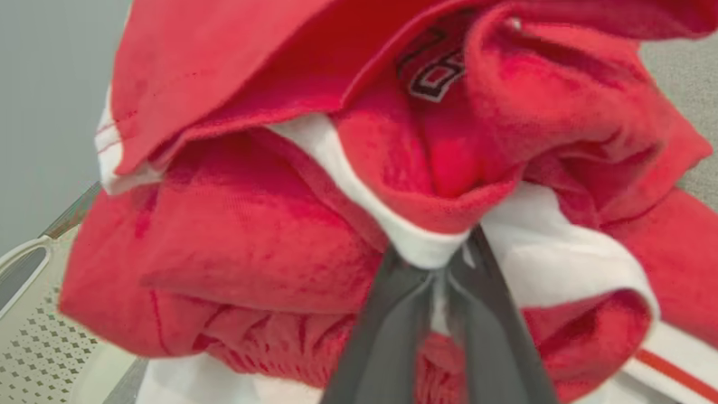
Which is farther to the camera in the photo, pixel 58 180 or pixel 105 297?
pixel 58 180

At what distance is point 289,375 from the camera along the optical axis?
0.14 m

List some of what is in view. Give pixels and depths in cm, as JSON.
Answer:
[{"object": "cream perforated plastic basket", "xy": [17, 329], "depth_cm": 52.0}]

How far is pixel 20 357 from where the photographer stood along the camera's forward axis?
0.52 m

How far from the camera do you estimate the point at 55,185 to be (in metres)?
0.63

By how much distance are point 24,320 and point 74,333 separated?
2.51 inches

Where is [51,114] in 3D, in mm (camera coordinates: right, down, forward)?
(-381, -111, 598)

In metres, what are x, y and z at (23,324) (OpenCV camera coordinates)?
(-0.361, 0.133, 0.524)

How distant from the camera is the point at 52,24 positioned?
0.56 metres

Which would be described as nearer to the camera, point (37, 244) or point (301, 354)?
point (301, 354)

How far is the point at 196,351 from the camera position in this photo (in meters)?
0.14

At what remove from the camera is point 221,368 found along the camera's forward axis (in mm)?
165

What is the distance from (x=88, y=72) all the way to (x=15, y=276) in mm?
266

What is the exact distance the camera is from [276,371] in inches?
5.47

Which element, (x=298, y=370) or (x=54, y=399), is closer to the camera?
(x=298, y=370)

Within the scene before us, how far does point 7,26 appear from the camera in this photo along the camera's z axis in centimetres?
52.6

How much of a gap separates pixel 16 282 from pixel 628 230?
24.38 inches

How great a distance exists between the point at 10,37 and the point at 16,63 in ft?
0.10
